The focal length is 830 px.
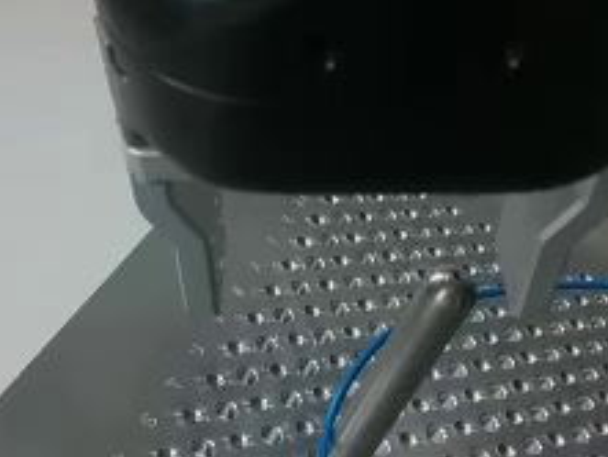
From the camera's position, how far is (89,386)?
310 millimetres

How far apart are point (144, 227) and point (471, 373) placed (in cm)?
16.3

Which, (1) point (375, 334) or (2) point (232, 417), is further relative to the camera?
(1) point (375, 334)

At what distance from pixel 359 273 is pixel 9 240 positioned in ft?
0.52

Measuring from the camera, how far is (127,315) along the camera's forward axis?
34.1 centimetres

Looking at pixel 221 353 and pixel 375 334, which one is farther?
pixel 375 334

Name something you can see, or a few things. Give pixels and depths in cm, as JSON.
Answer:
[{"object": "upright post", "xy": [370, 406], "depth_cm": 19.6}]

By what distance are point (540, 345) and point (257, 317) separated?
0.14m

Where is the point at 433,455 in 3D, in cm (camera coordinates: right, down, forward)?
(5.2, 9.2, 33.6)

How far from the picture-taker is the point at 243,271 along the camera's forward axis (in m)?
0.38

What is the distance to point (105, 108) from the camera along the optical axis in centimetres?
43.4

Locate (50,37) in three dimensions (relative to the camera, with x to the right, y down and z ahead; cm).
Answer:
(-13.9, -10.4, 46.3)

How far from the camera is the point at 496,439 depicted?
352 mm

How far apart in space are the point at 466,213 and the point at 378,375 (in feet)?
0.93

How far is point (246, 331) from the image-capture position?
35.3 centimetres

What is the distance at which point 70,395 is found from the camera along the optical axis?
30.5 centimetres

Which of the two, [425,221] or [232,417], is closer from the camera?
[232,417]

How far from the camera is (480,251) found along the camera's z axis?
17.46 inches
